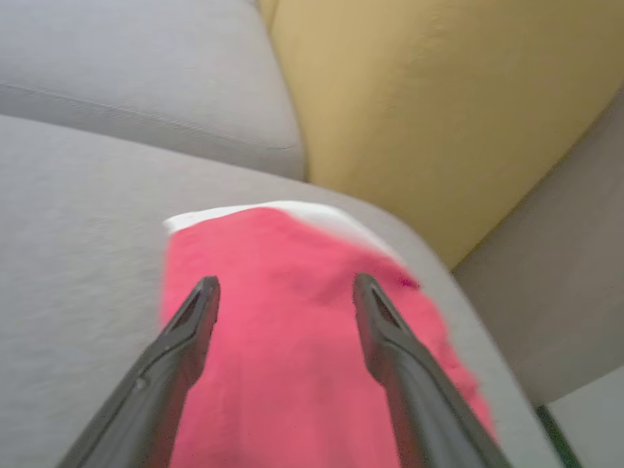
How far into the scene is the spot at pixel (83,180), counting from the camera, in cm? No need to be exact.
21
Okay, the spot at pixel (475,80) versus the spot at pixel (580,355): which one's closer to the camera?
spot at pixel (475,80)
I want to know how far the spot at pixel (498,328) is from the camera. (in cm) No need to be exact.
55
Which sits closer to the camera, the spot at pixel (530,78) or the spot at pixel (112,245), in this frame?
spot at pixel (112,245)
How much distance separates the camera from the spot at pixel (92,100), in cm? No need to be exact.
37
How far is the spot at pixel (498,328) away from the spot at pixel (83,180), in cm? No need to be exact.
60
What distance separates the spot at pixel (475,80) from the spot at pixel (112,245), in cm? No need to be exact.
40
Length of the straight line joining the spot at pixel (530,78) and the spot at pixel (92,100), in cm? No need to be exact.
50
